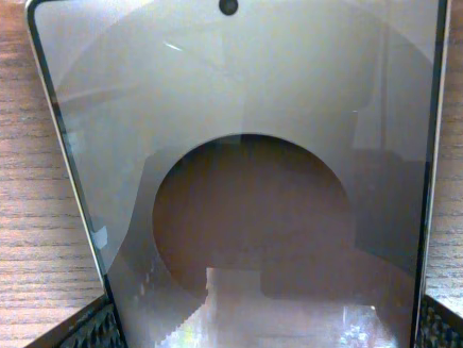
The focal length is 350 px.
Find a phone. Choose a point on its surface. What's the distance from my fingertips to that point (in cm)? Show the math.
Where the fingertips would meet: pixel (272, 314), depth ≈ 9.5 cm
Phone: pixel (245, 110), depth ≈ 7.2 cm
Ahead = object depth - fingertip depth = 7.2 - 9.5 = -2.3 cm
Right of the fingertips ≈ -0.5 cm
Down from the fingertips ≈ -5.1 cm
Straight-line distance = sqrt(ahead^2 + right^2 + down^2) = sqrt((-2.3)^2 + (-0.5)^2 + (-5.1)^2) = 5.6 cm
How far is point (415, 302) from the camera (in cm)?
9.0
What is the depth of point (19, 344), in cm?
10.3
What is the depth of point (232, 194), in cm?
8.0
